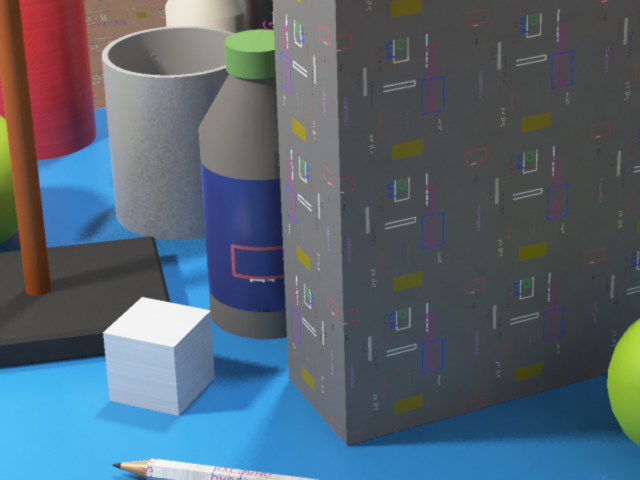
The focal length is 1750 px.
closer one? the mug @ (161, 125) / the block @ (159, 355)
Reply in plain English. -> It looks like the block is nearer.
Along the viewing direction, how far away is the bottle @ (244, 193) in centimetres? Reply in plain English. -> That's 80.3 cm.
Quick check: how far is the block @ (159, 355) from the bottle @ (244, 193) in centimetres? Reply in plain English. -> Somewhere around 8.8 cm.
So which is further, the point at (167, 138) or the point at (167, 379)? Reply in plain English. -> That would be the point at (167, 138).
